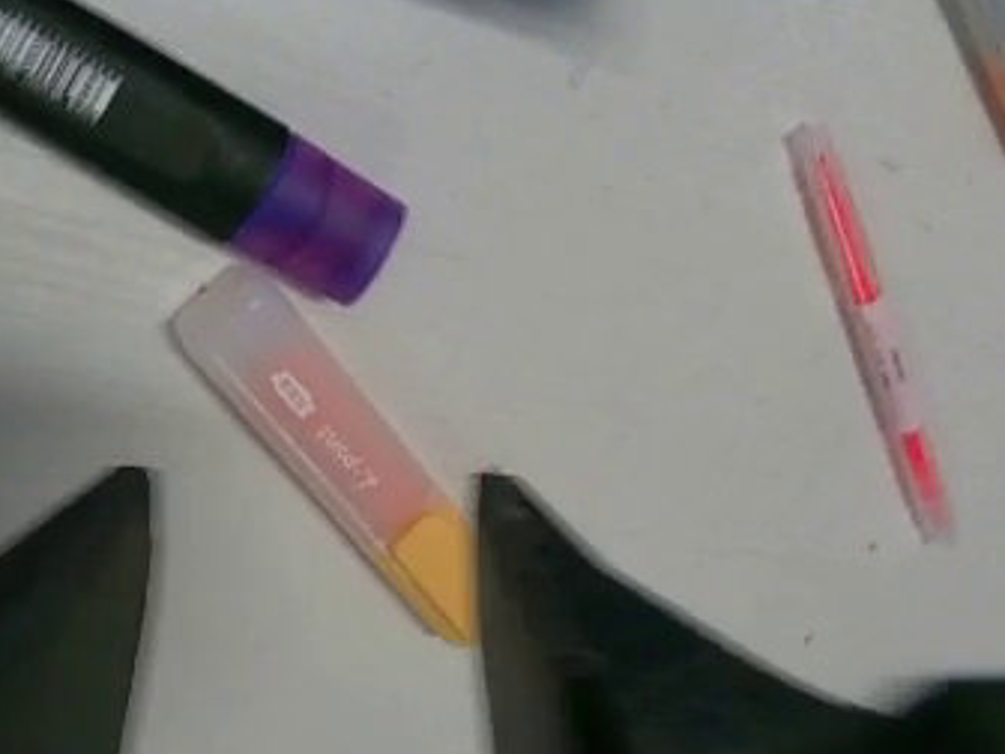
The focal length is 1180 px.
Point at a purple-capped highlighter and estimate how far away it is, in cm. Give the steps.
Location: (37, 55)
Opposite edges: (117, 182), (185, 66)
Apparent span = √((185 − 117)² + (182 − 66)²) = 134 px
True span ≈ 2.6 cm
Distance from the camera = focal length × true span / apparent span = 1180 × 2.6 / 134 = 22.9 cm
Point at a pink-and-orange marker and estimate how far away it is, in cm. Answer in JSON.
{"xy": [841, 240], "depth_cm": 30.8}
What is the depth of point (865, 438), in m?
0.34
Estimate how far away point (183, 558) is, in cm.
27.5
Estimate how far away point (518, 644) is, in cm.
9.8
